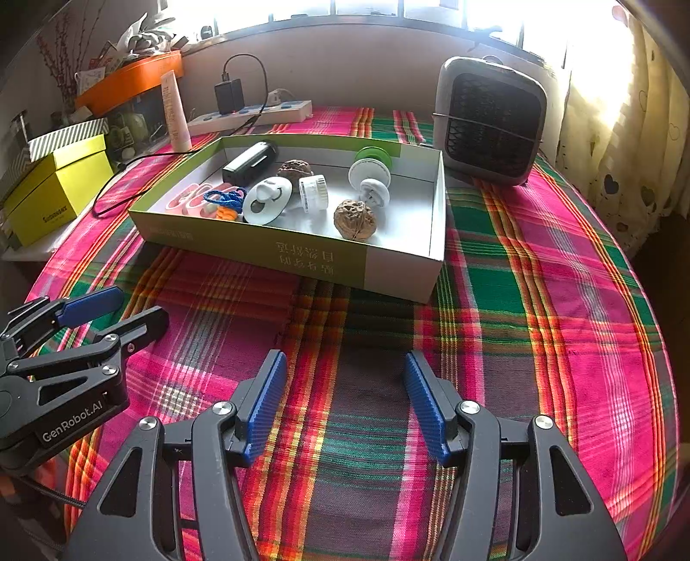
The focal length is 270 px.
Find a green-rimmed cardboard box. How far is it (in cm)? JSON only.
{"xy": [399, 262], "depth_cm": 12.6}
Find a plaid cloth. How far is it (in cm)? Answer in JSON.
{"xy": [537, 316], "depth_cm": 13.6}
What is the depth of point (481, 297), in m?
0.147
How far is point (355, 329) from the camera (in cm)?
13.6
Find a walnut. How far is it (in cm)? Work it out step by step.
Location: (353, 219)
Edge pixels: (334, 220), (375, 220)
Span in the image = 375 - 334 = 41 px
Actual span ≈ 2.6 cm
Distance from the camera = focal length * actual span / span in the image = 270 * 2.6 / 41 = 17.1 cm
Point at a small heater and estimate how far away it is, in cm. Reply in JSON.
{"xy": [490, 115], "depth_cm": 18.5}
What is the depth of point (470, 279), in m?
0.156
